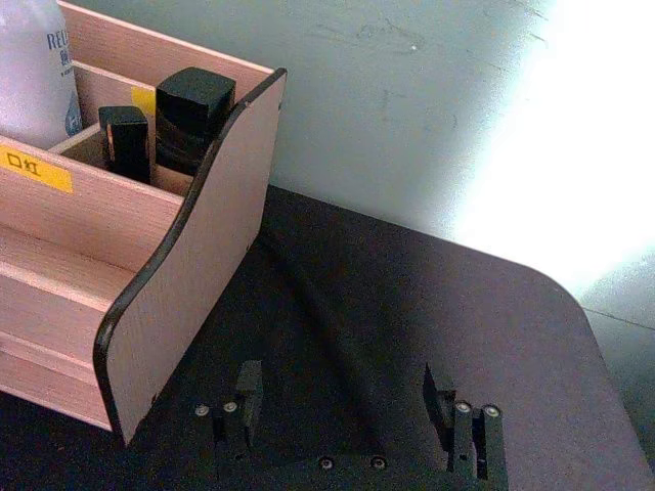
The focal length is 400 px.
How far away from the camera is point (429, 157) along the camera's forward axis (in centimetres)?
37.1

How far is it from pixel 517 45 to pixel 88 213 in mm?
314

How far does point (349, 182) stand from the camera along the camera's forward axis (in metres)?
0.402

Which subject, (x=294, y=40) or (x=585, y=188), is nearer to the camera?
(x=294, y=40)

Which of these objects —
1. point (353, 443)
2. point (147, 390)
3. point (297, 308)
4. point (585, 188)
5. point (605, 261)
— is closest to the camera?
point (147, 390)

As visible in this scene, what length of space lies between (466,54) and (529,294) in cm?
21.6

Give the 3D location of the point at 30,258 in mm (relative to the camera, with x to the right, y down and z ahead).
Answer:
(-161, 7, 218)

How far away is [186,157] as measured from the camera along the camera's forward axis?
0.650 feet

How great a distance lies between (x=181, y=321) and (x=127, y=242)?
51 mm

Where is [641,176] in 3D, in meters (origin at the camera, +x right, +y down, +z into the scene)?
(0.275, -0.060, 0.347)

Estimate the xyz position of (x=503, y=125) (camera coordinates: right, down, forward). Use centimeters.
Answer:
(15.1, -10.3, 34.1)

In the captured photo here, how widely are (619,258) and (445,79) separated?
0.260 meters

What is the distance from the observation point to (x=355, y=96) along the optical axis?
1.141 feet

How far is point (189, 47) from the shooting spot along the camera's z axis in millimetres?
255

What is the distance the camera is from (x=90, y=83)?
0.750 feet

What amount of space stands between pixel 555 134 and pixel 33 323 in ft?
1.257

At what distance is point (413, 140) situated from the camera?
363mm

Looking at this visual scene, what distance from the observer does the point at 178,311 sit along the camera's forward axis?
210 mm

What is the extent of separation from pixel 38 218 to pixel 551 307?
0.394 metres

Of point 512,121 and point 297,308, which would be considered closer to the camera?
point 297,308

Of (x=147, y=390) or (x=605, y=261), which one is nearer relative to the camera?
(x=147, y=390)

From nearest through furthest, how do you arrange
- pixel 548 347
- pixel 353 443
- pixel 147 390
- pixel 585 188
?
1. pixel 147 390
2. pixel 353 443
3. pixel 548 347
4. pixel 585 188

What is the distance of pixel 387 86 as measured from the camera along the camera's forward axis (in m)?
0.338
